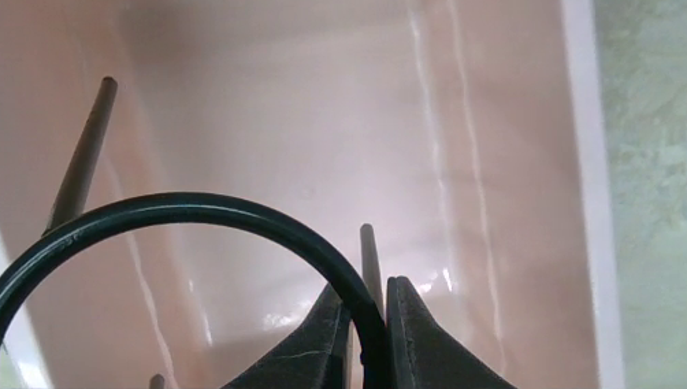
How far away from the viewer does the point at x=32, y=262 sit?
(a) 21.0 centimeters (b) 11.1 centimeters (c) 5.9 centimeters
b
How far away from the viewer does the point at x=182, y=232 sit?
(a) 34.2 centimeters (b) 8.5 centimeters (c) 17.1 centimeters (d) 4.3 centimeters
a
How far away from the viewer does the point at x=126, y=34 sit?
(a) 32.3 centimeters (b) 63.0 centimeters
a
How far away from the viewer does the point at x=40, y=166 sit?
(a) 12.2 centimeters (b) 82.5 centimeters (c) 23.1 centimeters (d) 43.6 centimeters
c
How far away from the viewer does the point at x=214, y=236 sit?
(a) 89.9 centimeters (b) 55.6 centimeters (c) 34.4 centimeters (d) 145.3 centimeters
c
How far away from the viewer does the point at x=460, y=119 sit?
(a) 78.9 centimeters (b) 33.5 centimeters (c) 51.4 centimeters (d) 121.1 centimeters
b
